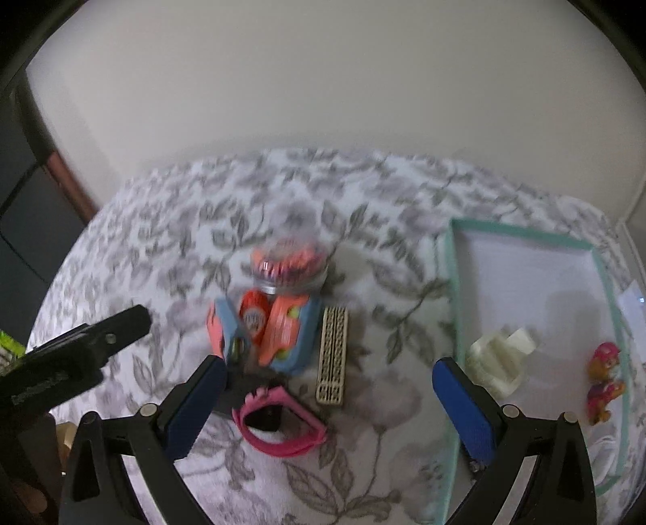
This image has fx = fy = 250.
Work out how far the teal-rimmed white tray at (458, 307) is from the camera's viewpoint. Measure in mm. Around 174 mm.
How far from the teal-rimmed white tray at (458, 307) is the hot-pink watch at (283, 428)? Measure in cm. Approximately 16.7 cm.
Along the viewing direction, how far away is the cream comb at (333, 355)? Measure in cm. About 18.4 cm from the camera.
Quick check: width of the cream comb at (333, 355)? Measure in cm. 2.1 cm
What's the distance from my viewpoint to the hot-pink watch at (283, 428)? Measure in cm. The hot-pink watch at (283, 428) sits about 17.0 cm away.
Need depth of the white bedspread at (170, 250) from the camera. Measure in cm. The depth is 30.3 cm.
